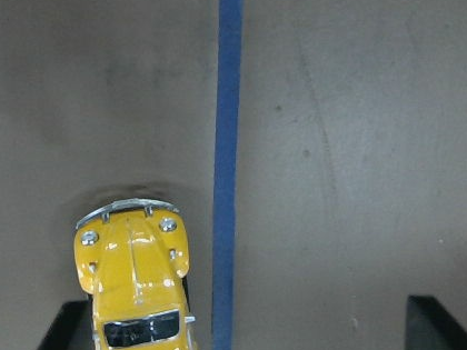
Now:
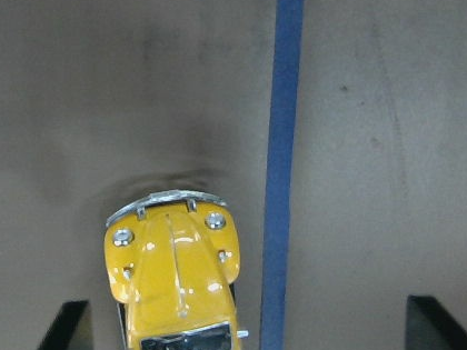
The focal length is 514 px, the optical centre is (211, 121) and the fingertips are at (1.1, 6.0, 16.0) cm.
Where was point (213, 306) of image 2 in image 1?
[165, 296]
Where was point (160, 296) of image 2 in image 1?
[120, 287]
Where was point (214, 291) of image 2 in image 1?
[165, 283]
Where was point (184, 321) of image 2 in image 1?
[140, 308]
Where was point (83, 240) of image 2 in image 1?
[56, 240]
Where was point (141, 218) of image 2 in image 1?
[106, 222]
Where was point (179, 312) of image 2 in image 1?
[136, 301]
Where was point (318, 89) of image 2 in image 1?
[256, 108]
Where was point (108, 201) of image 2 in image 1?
[78, 207]
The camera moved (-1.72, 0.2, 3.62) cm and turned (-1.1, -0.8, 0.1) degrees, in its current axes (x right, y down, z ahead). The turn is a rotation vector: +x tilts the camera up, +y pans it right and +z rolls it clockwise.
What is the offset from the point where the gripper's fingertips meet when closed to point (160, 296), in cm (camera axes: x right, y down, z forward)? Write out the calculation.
Match in image 1: (120, 287)
Lens distortion: small
With the camera's turn undone = (120, 287) rotated by (1.1, 0.8, -0.1) degrees = (128, 276)
Shift in x = 128 - 160 = -32 px
Pixels from centre = 128 - 211 = -83 px
Depth = (focal length * move right - pixels from centre * move ahead) / shift = (514 * (-1.72) - (-83) * 3.62) / (-32) = (-884.08 - (-300.46)) / (-32) = -583.62 / (-32) = 18.2 cm
Right of the camera = (x - centre x) * depth / focal length = (160 - 211) * 18.2 / 514 = -1.8 cm
Down from the camera = (y - centre y) * depth / focal length = (296 - 121) * 18.2 / 514 = 6.2 cm
Offset = (right, down, depth) - fingertips = (-1.8, 6.2, 18.2) - (1.1, 6.0, 16.0) = (-2.9, 0.2, 2.2) cm
Between the fingers? no
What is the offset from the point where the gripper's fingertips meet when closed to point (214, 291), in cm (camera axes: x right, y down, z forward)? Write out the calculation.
Match in image 1: (165, 283)
Lens distortion: small
With the camera's turn undone = (165, 283) rotated by (1.1, 0.8, -0.1) degrees = (173, 272)
Shift in x = 173 - 214 = -41 px
Pixels from centre = 173 - 211 = -38 px
Depth = (focal length * move right - pixels from centre * move ahead) / shift = (514 * (-1.72) - (-38) * 3.62) / (-41) = (-884.08 - (-137.56)) / (-41) = -746.52 / (-41) = 18.2 cm
Right of the camera = (x - centre x) * depth / focal length = (214 - 211) * 18.2 / 514 = 0.1 cm
Down from the camera = (y - centre y) * depth / focal length = (291 - 121) * 18.2 / 514 = 6.0 cm
Offset = (right, down, depth) - fingertips = (0.1, 6.0, 18.2) - (1.1, 6.0, 16.0) = (-1.0, 0.0, 2.2) cm
Between the fingers? no
